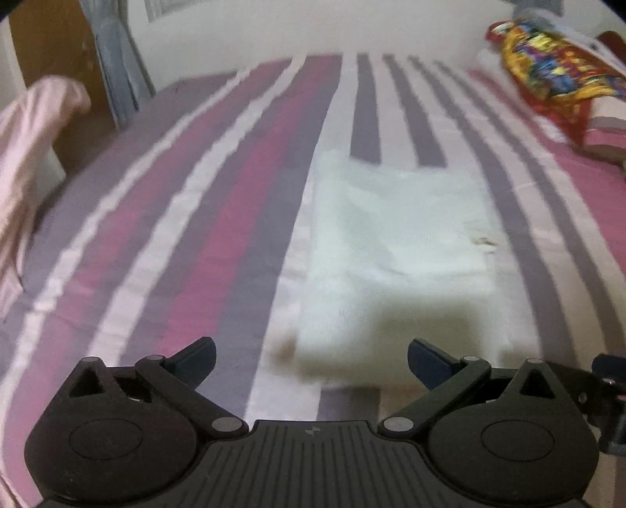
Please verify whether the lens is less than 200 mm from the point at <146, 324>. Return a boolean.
False
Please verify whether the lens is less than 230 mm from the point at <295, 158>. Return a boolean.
False
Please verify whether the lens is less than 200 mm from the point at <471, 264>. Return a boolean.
False
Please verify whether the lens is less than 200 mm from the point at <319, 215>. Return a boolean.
False
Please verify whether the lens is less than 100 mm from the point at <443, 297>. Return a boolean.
False
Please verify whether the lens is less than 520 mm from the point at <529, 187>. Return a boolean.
True
